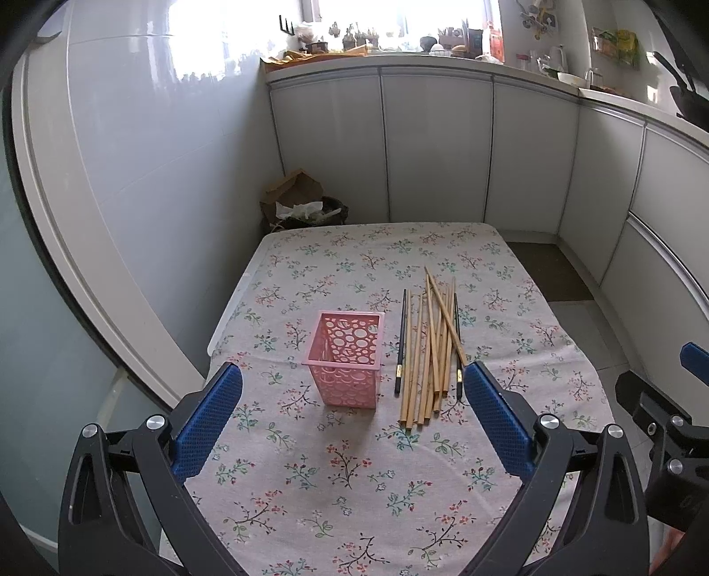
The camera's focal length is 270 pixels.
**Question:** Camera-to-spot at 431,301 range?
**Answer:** roughly 44.9 cm

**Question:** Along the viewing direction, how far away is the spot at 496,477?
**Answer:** roughly 22.6 cm

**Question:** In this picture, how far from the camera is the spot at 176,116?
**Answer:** roughly 39.5 cm

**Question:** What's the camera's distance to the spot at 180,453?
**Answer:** roughly 5.6 cm

